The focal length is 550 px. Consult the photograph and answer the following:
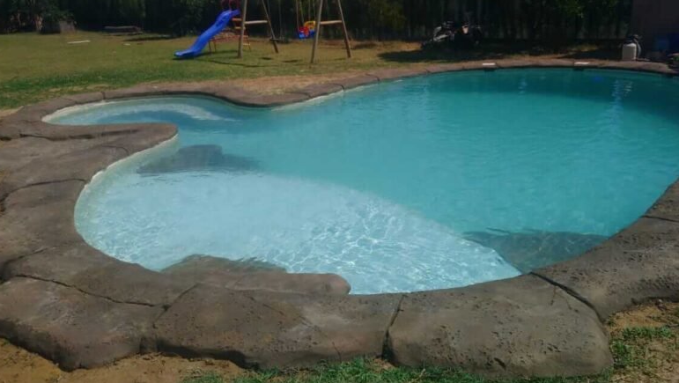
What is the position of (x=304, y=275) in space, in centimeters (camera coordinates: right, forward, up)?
(-22, 342, -52)

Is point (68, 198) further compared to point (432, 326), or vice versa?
point (68, 198)

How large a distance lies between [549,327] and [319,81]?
7852 millimetres

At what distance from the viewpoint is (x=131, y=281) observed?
3194 millimetres

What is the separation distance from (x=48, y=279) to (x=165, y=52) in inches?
520

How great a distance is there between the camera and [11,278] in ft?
10.9

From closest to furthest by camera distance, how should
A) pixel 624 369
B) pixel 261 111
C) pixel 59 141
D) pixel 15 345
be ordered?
1. pixel 624 369
2. pixel 15 345
3. pixel 59 141
4. pixel 261 111

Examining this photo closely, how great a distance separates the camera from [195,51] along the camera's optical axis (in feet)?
45.0

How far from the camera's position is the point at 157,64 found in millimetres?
12745

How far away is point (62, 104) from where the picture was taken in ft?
27.7

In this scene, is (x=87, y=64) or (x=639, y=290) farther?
(x=87, y=64)

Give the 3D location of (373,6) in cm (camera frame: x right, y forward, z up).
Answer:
(93, 1476, 496)

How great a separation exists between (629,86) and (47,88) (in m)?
10.2

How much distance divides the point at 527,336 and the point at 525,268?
1559 millimetres

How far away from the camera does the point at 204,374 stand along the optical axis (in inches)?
97.7

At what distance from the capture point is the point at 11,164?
5.67 m

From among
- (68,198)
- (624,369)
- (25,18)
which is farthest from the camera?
(25,18)

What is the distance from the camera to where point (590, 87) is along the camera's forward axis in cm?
951

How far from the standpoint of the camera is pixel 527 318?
2596 millimetres

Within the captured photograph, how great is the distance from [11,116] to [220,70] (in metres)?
4.63

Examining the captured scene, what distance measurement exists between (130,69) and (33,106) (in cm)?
434

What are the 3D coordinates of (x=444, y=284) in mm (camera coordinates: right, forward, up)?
(725, 3787, -645)

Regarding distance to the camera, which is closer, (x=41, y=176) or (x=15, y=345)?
(x=15, y=345)
